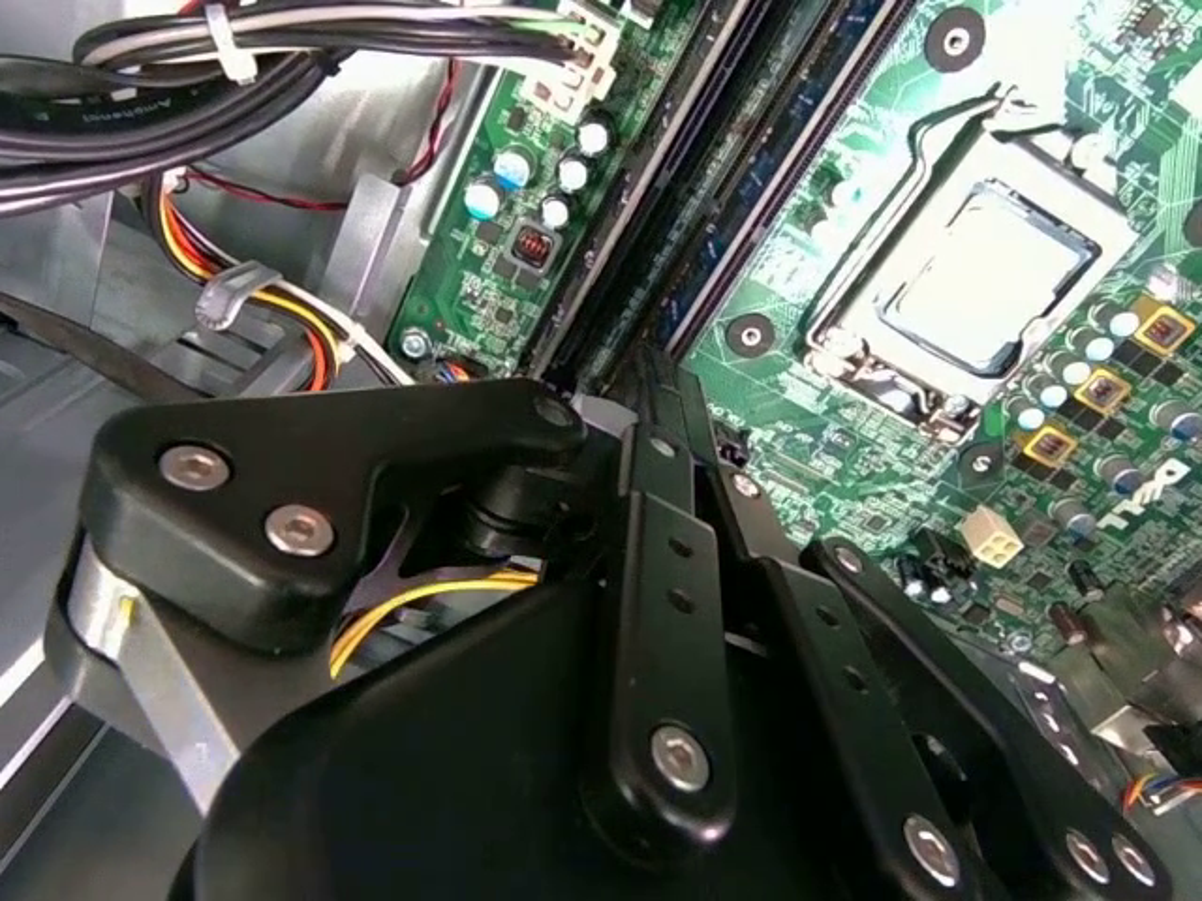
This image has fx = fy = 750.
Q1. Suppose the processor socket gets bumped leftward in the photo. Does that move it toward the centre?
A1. yes

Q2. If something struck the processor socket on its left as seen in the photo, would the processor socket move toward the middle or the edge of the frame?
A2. the edge

